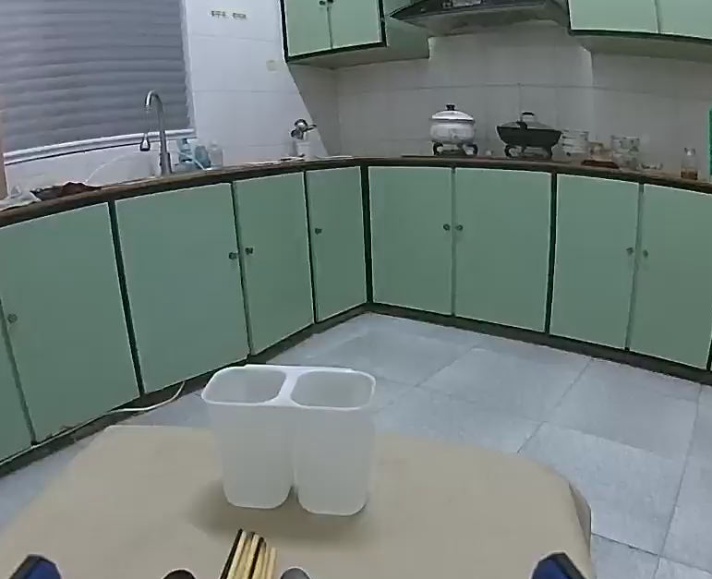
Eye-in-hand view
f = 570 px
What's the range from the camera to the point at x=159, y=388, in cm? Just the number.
189.2
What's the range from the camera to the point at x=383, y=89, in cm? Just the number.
314.6
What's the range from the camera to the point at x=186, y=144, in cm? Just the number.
249.0
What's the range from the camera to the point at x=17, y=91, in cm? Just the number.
183.8
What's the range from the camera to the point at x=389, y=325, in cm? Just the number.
269.4
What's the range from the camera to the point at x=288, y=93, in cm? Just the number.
302.5
